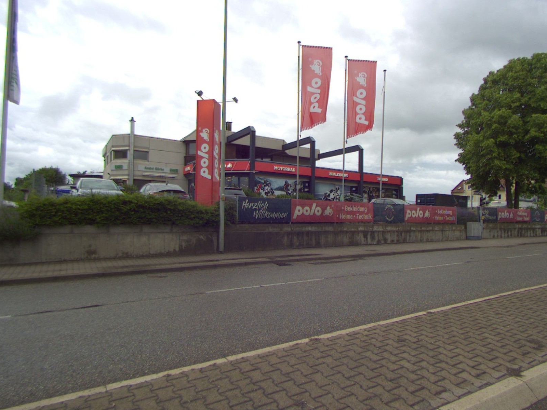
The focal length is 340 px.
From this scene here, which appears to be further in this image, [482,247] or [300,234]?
[482,247]

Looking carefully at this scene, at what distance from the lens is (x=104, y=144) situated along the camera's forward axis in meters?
37.4

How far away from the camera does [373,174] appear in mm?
40611

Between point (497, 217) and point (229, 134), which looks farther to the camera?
point (229, 134)

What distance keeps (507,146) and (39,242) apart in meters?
38.9

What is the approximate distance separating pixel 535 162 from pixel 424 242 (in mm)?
24783

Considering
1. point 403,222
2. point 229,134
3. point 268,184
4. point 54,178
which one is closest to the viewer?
point 403,222

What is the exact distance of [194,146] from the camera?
1338 centimetres

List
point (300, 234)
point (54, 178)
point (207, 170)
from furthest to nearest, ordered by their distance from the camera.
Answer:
point (54, 178), point (300, 234), point (207, 170)

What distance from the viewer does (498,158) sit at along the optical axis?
110 ft

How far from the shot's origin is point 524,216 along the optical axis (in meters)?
26.1

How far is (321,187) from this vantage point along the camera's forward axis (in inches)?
1454

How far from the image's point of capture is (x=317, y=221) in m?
15.2

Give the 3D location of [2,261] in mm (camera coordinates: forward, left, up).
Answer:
(9216, 7415, -1477)

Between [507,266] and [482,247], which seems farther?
[482,247]

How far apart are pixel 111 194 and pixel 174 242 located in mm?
2522

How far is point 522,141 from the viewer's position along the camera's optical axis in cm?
3536

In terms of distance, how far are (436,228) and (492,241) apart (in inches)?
129

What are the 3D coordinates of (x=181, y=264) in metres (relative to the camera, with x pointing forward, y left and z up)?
(9.57, 2.63, -1.62)

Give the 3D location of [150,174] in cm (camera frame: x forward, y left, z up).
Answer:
(3444, 1252, 298)

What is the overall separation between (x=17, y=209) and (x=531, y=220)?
32.3m

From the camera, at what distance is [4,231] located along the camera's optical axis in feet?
29.8

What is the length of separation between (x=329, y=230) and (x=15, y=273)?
1137 cm
